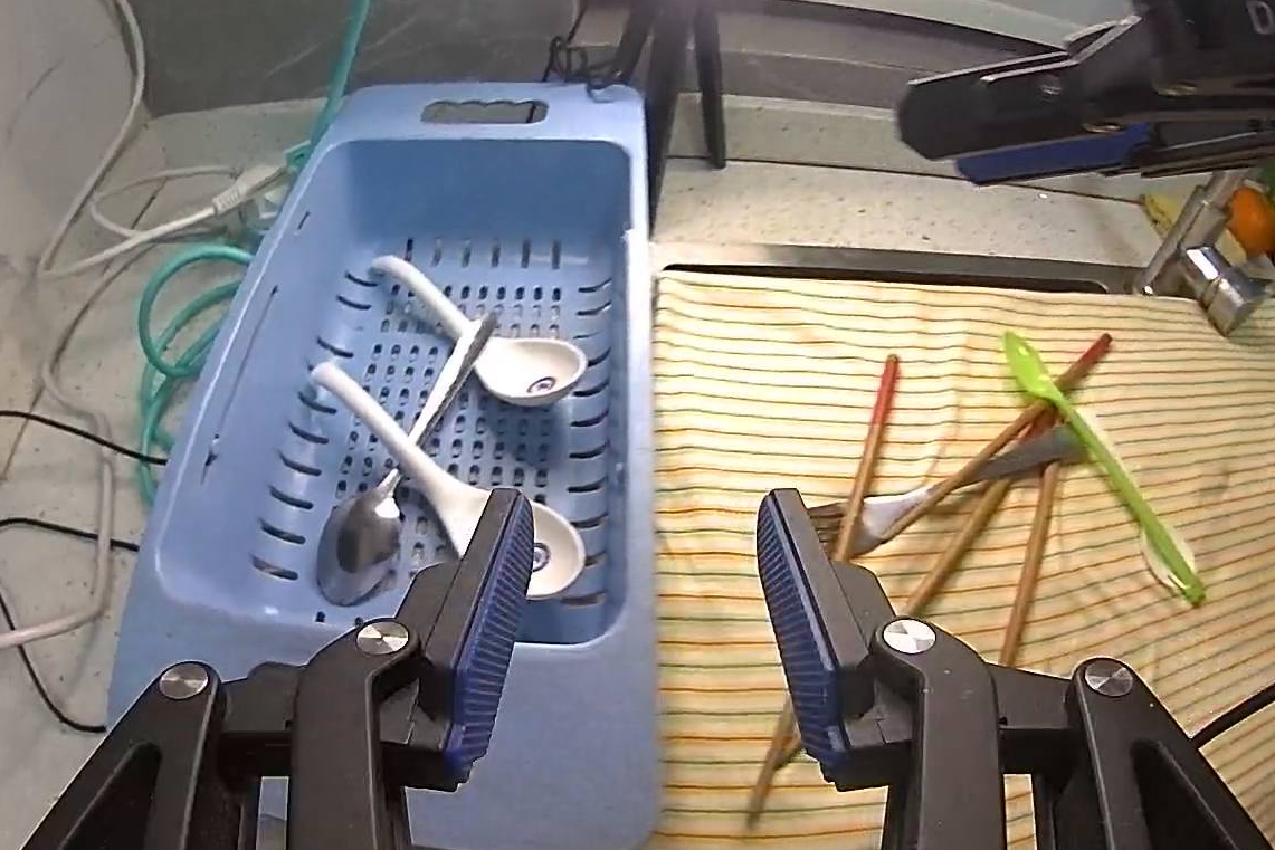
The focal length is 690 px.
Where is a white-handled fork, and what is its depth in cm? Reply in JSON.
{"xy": [883, 515], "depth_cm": 27.2}
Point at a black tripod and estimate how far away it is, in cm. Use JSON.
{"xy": [682, 35], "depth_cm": 36.3}
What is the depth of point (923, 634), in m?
0.073
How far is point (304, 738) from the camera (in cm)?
5.8
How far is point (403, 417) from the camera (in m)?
0.322
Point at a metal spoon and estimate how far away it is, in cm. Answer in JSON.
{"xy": [360, 548], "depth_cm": 27.1}
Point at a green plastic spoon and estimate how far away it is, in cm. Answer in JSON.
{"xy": [1106, 470], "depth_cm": 28.2}
